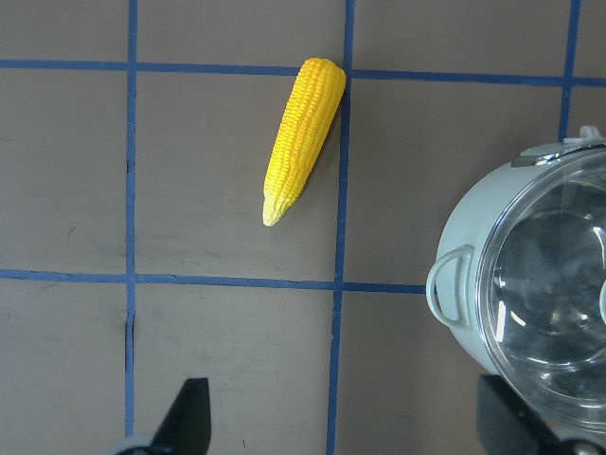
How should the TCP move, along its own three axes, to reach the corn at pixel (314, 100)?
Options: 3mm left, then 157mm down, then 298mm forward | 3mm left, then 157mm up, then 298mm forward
3mm left, then 157mm up, then 298mm forward
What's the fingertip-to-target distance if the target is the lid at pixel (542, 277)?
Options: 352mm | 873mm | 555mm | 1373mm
352mm
